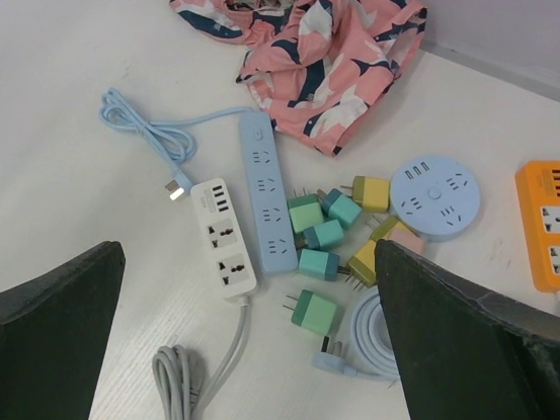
- Work out how far pixel (432, 145) is from the camera's viewpoint. Measure in centimeters. Roughly is fine. Answer in a sentence.
- From the look of it, pixel (432, 145) is 61 cm from the camera.
- Check if pixel (510, 387) is closer to camera than pixel (84, 219). True or false?
- True.
- Calculate the distance from pixel (510, 387) to pixel (432, 145). Measure in centimeters. Roughly is fine. Answer in a sentence.
- The distance from pixel (510, 387) to pixel (432, 145) is 58 cm.
- Does pixel (545, 376) sit beyond the 10 cm mark from the camera? True or false?
- False.
- Give the depth of pixel (201, 211) relative to the camera. Measure in centimeters. Roughly is fine. Answer in a sentence.
- The distance from the camera to pixel (201, 211) comes out to 57 cm.
- Is pixel (268, 42) more in the foreground than pixel (399, 251)? True or false?
- False.
- Now find how far pixel (399, 251) is from pixel (84, 219). Measure in centimeters. Roughly is fine. Answer in a sentence.
- The distance from pixel (84, 219) to pixel (399, 251) is 57 cm.
